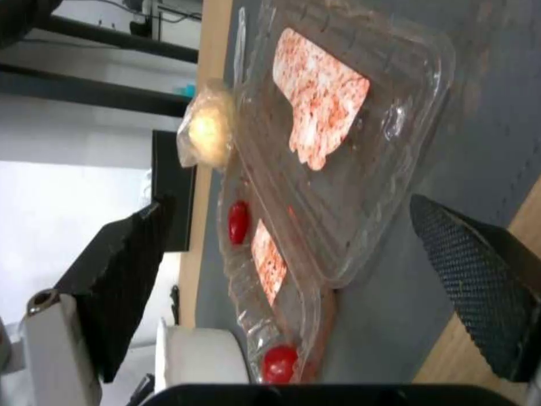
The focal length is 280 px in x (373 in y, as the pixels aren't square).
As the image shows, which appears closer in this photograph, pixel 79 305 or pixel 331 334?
pixel 79 305

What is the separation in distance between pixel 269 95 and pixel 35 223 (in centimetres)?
72.4

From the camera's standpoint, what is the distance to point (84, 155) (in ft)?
2.342

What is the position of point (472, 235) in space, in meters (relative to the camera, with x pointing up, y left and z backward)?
(-0.008, -0.063, -0.087)

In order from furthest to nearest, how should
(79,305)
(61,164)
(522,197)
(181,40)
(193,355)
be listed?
(181,40) > (61,164) > (193,355) > (522,197) > (79,305)

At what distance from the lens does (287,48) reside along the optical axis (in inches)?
9.86

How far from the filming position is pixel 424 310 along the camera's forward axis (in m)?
0.132

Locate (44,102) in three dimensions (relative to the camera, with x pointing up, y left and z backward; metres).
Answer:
(0.213, 0.640, -0.790)

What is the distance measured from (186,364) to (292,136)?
21.1cm

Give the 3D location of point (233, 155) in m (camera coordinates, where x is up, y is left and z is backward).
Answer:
(0.045, 0.046, -0.353)

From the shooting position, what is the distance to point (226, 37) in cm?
44.7

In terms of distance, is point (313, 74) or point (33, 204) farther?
point (33, 204)

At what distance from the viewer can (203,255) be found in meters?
0.554

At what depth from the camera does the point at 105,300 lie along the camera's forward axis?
0.252ft

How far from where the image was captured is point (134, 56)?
1.206 metres

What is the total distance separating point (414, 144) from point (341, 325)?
9.9 centimetres

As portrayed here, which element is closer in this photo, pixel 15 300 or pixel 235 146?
pixel 235 146

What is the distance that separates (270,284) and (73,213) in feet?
2.246

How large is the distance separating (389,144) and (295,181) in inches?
3.83

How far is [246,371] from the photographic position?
32.6cm

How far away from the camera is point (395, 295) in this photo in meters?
0.146

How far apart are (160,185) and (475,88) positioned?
2.008ft

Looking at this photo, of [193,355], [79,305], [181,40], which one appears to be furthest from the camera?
[181,40]
